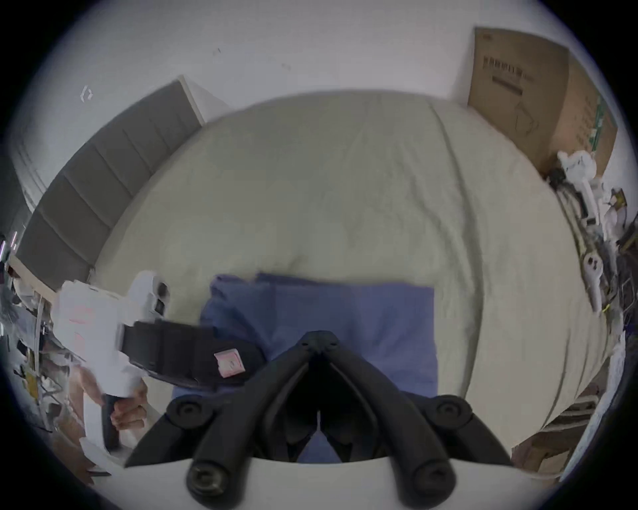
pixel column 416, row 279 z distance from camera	18.8cm.
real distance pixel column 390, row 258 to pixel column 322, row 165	21.0cm.
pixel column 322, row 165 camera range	31.4cm.
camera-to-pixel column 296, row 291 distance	18.7cm.
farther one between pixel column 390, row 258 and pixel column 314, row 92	Pixel column 314, row 92.
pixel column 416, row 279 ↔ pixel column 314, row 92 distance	99.7cm.
